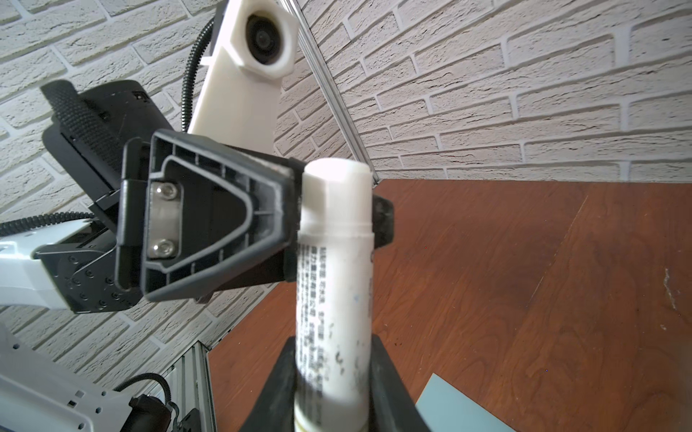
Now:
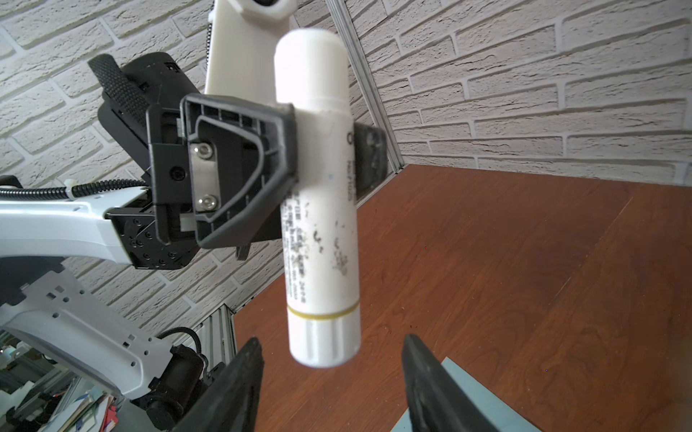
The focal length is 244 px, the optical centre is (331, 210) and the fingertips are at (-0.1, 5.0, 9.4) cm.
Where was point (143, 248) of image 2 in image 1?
[79, 289]
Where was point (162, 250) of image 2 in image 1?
[104, 290]
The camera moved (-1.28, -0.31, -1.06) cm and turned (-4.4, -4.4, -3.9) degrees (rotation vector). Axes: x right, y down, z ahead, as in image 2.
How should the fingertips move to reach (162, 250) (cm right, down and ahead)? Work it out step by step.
Same point in image 1: (104, 290)
Lens distortion: small
With the camera's turn undone = (104, 290) rotated by (4.4, 4.4, 3.9) degrees = (137, 252)
Disparity in x = 137 − 162 = -25 px
Pixels from centre = 137 − 331 = -194 px
Depth = (focal length × move right − pixels from centre × move ahead) / disparity = (244 × (-1.28) − (-194) × (-1.06)) / (-25) = (-312.32 − 205.64) / (-25) = -517.96 / (-25) = 20.7 cm
Right of the camera ≈ -14.4 cm
Down from the camera ≈ 3.2 cm
From the fingertips = (right, down, depth) − fingertips = (-14.4, 3.2, 20.7) − (-0.1, 5.0, 9.4) = (-14.3, -1.8, 11.3) cm
Between the fingers? no
